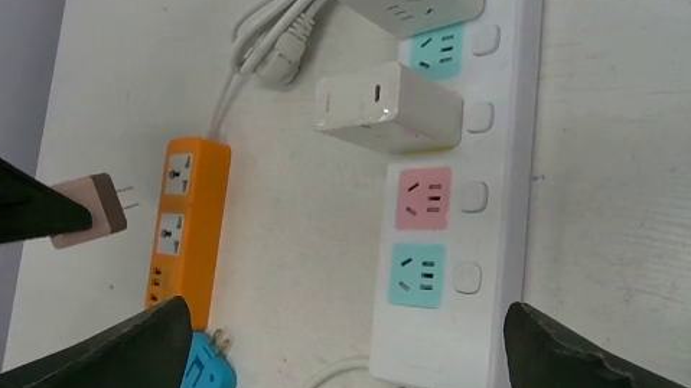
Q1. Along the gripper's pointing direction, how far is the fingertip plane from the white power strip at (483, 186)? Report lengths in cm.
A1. 12.5

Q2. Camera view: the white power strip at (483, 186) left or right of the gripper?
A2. right

